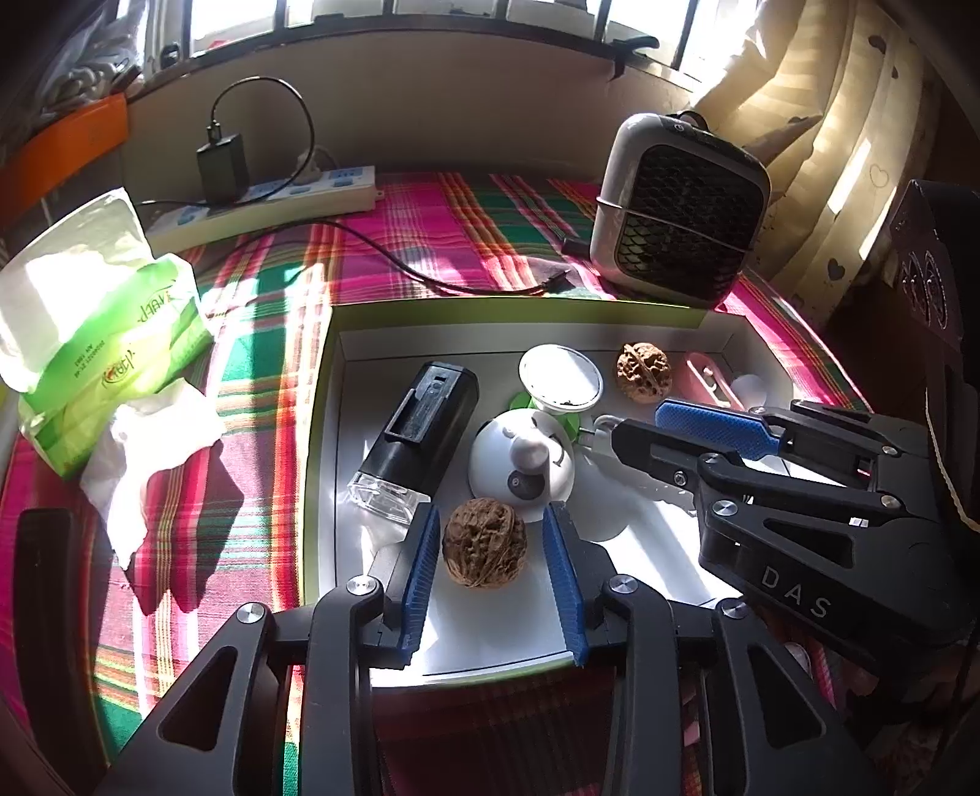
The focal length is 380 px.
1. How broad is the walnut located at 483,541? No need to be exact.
Approximately 3cm
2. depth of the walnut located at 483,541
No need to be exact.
Approximately 11cm
